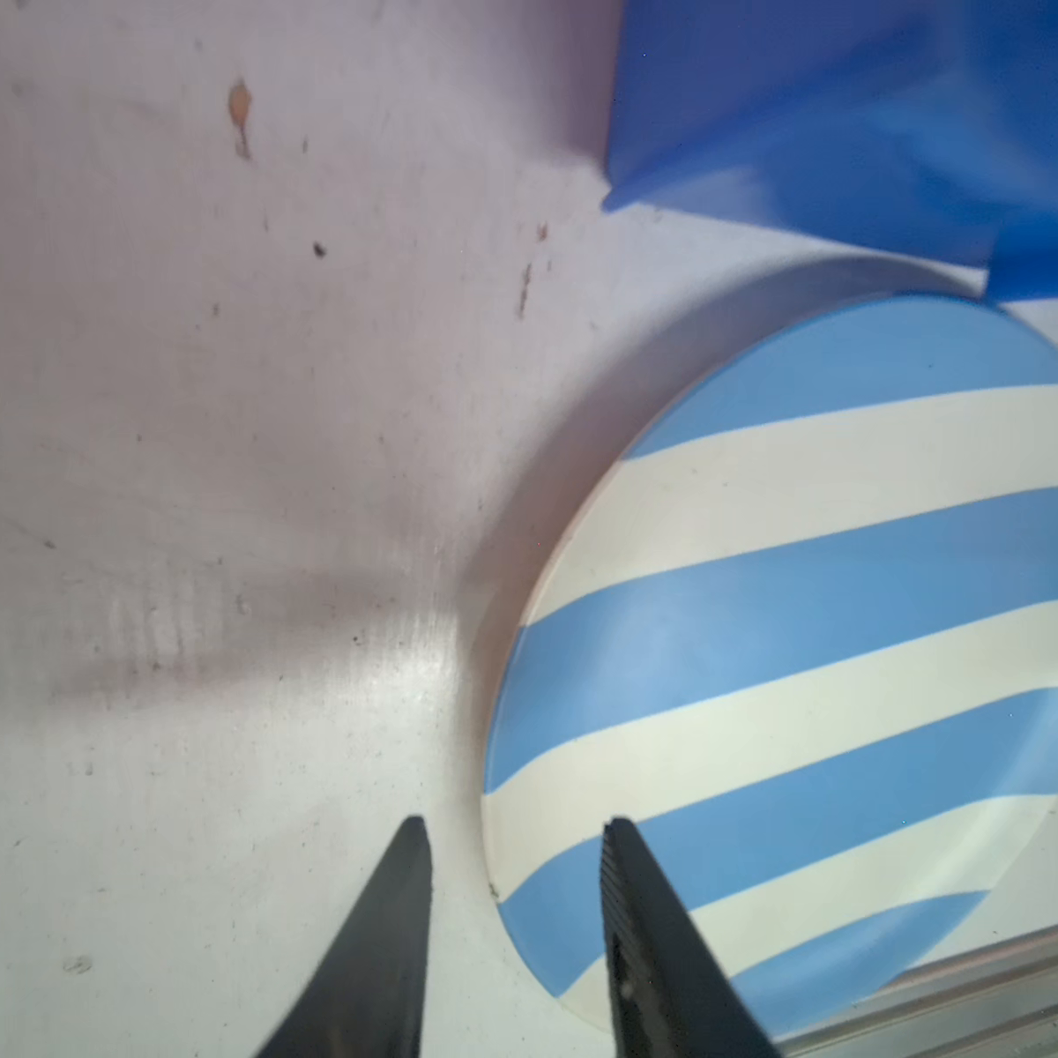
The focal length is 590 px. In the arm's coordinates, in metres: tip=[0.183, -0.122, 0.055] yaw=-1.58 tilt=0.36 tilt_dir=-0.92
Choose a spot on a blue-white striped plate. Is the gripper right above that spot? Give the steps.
Blue-white striped plate: pixel (808, 670)
Where the gripper would land: (451, 699)
Gap right in the image: about 0.091 m
Gap up in the image: about 0.000 m
Image right, in the arm's axes = (cos(yaw), sin(yaw)) = (cos(-1.58), sin(-1.58)) = (-0.009, -1.000)
Image up, in the arm's axes = (-sin(yaw), cos(yaw)) = (1.000, -0.009)
Move = gap right * image right + gap up * image up = 0.091 * (-0.009, -1.000) + 0.000 * (1.000, -0.009) = (-0.001, -0.091) m
Target = tip + move = (0.183, -0.122) + (-0.001, -0.091) = (0.182, -0.213) m
Distance to move = sqrt((-0.001)^2 + (-0.091)^2) = 0.091 m
Lined up (within 0.02 m)? 0.091 >= 0.02, so no
